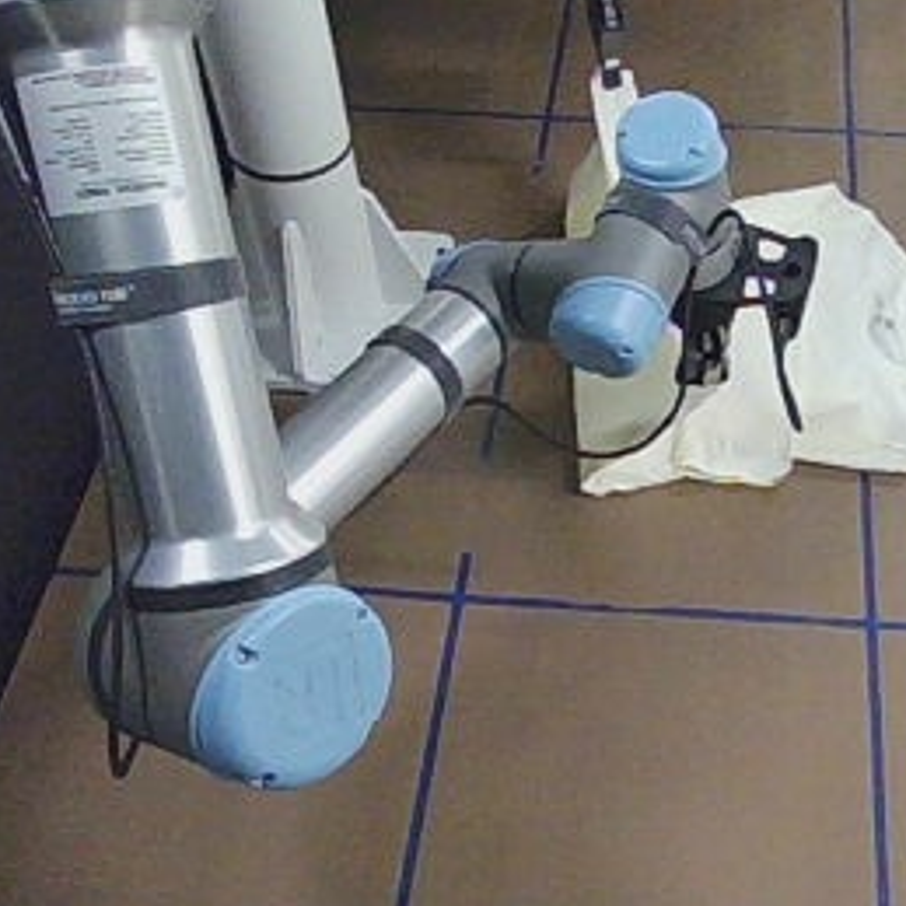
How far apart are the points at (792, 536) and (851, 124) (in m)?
0.721
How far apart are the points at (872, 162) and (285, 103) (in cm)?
78.0
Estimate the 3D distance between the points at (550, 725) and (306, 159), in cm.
60.7
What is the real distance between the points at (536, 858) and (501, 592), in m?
0.287
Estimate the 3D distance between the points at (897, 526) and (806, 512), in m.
0.092
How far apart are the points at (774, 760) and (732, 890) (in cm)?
13.1
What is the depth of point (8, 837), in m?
1.099
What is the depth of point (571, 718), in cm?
116.7
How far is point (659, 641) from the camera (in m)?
1.222
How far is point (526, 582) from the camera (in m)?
1.261
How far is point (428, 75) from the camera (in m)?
1.766
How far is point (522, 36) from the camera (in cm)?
182.0
